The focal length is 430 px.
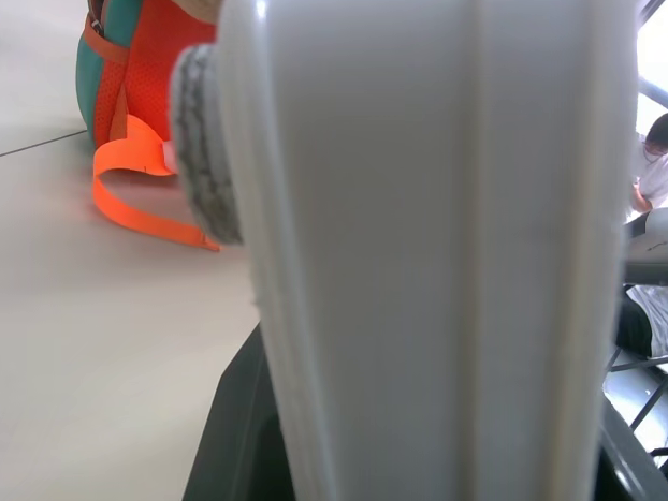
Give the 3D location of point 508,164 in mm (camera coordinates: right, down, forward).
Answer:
(23, -11, 54)

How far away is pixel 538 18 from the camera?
0.166ft

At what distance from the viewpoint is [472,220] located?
0.184 feet

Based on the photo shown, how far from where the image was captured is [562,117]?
5.3 cm

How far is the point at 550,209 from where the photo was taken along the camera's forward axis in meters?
0.055

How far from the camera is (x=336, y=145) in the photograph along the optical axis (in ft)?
0.178

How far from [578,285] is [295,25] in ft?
0.162

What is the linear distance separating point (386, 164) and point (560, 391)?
4.1 cm

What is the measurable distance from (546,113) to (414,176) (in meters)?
0.018

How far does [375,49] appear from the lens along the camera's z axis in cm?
5.2

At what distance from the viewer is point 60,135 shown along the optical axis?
1.076 feet

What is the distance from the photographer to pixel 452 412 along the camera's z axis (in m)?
0.060

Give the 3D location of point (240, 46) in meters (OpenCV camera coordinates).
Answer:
(-0.011, -0.025, 0.052)

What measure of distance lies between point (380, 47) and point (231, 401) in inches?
2.15

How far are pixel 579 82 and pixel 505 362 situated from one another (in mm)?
38

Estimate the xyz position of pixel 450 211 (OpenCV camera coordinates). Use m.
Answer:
(0.015, -0.005, 0.056)

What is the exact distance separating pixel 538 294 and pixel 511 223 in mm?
11

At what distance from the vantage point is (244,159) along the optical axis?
55mm
